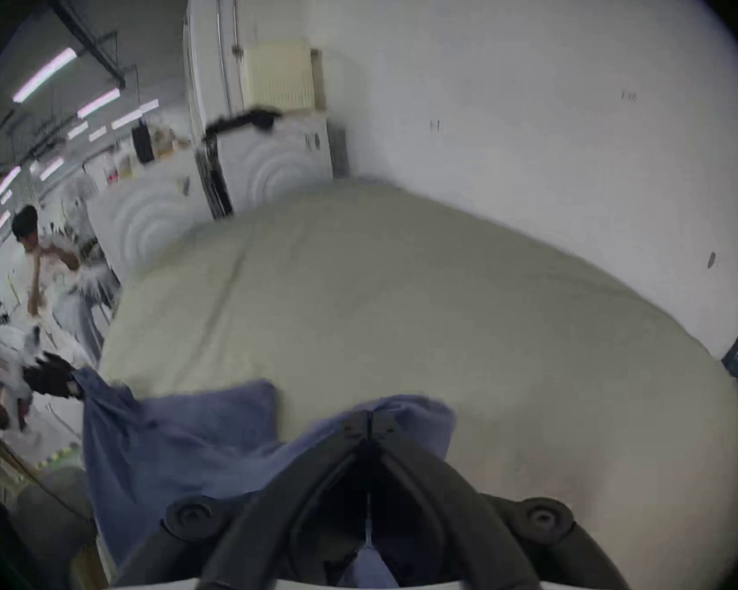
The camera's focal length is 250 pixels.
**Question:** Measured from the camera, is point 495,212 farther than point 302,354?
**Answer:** yes

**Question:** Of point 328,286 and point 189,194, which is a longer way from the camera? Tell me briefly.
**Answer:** For point 328,286 versus point 189,194, the deeper object is point 189,194.

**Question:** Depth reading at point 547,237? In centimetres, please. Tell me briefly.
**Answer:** The distance between the lens and point 547,237 is 61.7 centimeters.

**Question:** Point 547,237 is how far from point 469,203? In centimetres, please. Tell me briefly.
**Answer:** Straight-line distance, point 469,203 to point 547,237: 30.4 centimeters.

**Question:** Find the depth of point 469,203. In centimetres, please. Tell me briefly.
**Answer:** Seen from the camera, point 469,203 lies at a depth of 81.3 centimeters.

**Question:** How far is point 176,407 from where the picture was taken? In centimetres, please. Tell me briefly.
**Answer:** From where the picture was taken, point 176,407 is about 26.2 centimeters away.

